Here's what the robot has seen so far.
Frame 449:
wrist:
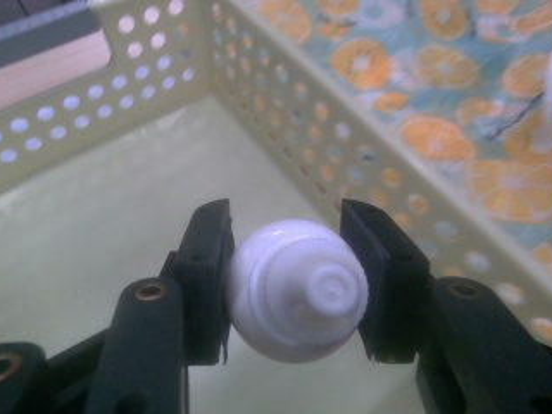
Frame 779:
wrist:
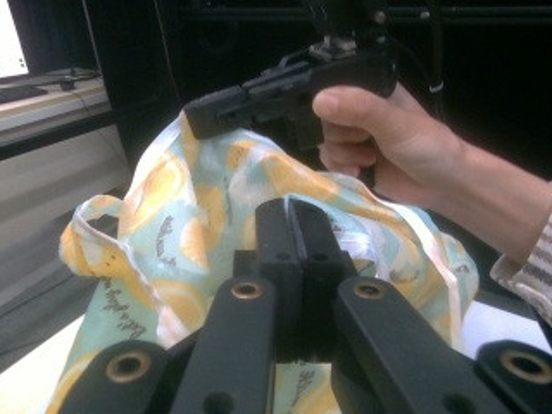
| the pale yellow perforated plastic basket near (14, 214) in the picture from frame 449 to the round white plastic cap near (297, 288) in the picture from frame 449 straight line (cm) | 20.7 |
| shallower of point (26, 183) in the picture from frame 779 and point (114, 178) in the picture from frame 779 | point (26, 183) in the picture from frame 779 |
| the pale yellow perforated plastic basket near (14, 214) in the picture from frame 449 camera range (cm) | 20.5 |
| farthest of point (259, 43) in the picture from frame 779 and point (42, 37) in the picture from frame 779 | point (42, 37) in the picture from frame 779 |
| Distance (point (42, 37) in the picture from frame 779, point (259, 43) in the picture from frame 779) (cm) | 125.7 |
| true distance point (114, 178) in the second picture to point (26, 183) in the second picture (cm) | 43.9 |
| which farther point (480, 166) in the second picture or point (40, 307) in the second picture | point (40, 307) in the second picture |
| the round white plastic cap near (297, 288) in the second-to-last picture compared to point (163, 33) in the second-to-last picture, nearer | round white plastic cap near (297, 288) in the second-to-last picture |
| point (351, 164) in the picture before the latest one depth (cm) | 17.7 |
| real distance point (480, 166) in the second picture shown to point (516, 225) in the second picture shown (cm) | 5.1 |
